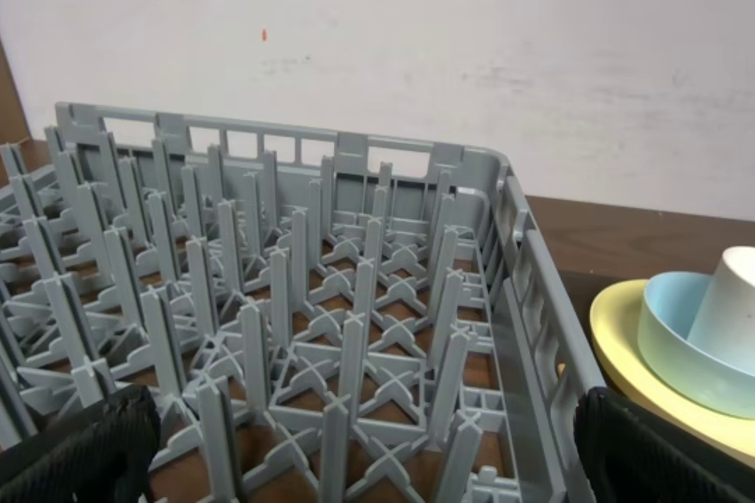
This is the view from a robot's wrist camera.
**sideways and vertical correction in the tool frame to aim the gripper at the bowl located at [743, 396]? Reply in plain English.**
Go 238 mm right and 132 mm down.

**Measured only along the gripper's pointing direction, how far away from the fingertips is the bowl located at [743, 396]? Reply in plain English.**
143 mm ahead.

